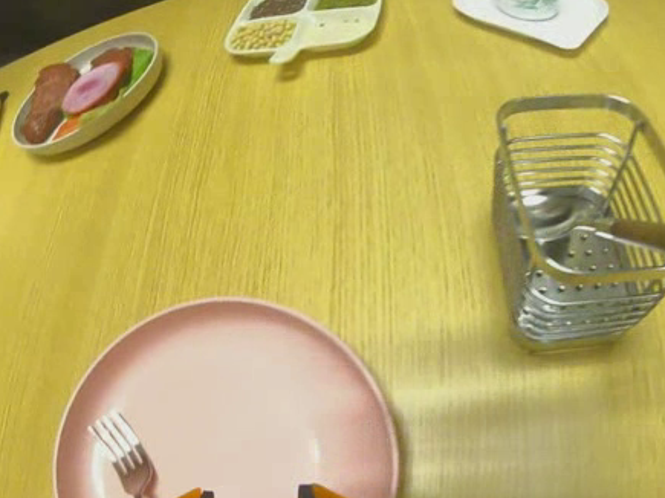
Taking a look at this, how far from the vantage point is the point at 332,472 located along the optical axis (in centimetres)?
21.2

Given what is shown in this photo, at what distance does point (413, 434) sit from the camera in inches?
8.73

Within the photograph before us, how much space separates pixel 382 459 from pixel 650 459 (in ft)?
0.43

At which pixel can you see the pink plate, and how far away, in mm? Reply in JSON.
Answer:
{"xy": [257, 402], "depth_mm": 245}

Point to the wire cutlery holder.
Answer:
(581, 219)

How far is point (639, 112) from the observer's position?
182mm

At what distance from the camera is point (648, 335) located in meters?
0.22

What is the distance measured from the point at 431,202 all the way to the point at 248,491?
8.48 inches

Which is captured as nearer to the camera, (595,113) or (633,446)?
(633,446)

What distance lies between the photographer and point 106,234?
36.7 centimetres

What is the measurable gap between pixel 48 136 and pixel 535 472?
0.55 m

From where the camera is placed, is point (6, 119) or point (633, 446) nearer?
point (633, 446)

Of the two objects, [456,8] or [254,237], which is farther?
[456,8]

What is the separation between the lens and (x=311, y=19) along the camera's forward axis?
46.6 centimetres

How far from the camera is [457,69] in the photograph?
379mm

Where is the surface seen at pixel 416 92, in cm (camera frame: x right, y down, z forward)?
(6.9, -14.1, 37.3)

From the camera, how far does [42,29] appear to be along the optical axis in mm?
699

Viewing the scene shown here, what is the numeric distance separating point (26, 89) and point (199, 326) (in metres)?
0.61

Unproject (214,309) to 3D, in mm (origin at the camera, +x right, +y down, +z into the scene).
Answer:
(-65, 38, 269)
